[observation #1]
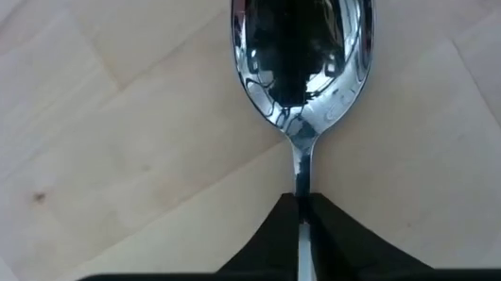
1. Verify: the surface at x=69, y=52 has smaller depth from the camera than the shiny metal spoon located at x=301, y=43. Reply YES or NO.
NO
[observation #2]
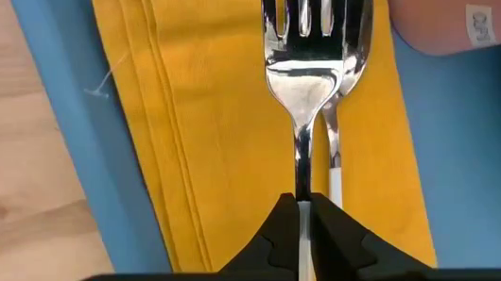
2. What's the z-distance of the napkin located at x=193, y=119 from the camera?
5.0 in
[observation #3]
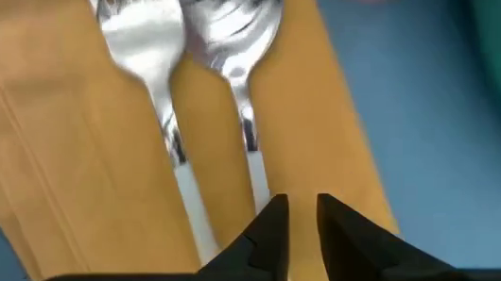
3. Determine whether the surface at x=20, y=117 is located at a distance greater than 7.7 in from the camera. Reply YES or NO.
NO
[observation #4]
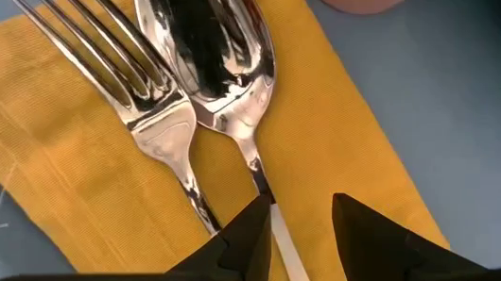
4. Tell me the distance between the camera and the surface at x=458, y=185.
5.1 in
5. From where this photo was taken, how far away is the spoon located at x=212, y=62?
4.3 in
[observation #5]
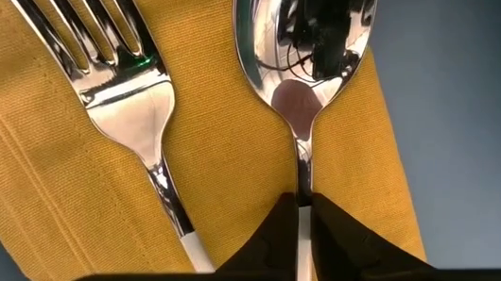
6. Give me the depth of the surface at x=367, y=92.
3.9 in
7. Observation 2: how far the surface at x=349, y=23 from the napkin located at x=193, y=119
2.7 in
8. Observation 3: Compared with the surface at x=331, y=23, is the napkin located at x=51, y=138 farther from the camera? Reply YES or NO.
NO
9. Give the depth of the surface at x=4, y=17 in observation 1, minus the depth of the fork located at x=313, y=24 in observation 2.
1.2 in
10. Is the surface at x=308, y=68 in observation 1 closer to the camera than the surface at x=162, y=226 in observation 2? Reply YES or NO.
YES
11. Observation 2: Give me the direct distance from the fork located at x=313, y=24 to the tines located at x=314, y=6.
0.2 in
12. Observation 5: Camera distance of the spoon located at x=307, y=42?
3.6 in
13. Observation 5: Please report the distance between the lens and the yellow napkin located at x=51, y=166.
3.5 in
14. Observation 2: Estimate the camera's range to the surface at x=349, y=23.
3.7 in
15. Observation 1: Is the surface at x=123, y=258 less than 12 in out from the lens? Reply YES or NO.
YES
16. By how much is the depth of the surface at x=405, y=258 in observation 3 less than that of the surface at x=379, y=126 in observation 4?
2.6 in
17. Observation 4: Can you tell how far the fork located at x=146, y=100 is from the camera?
4.4 in
